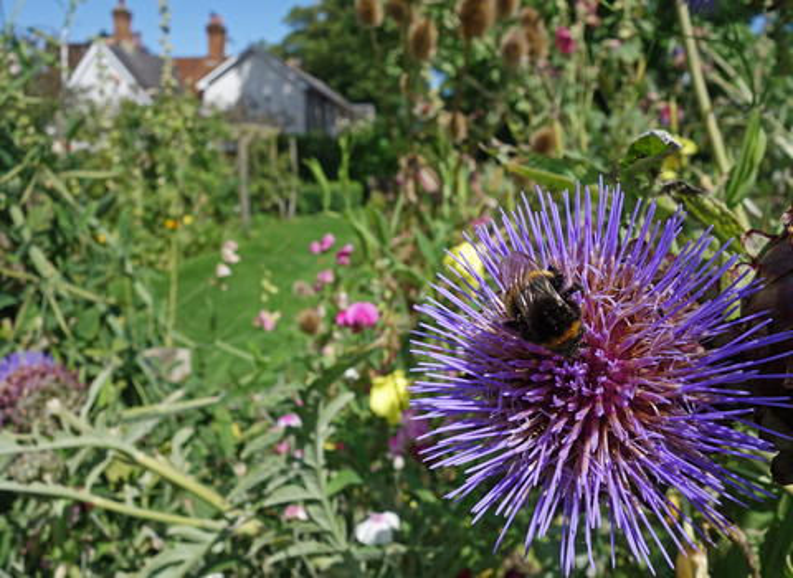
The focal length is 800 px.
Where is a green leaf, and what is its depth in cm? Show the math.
Pixel: (747, 161)
Opposite edges: (734, 205), (759, 111)
Size in pixels = sqrt((759 - 734)^2 + (205 - 111)^2) = 97 px
Real size ≈ 7.0 cm
Depth = focal length * real size / size in pixels = 800 * 7.0 / 97 = 57.7 cm
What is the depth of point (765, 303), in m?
0.516
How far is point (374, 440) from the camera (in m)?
0.752
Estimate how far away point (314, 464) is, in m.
0.662
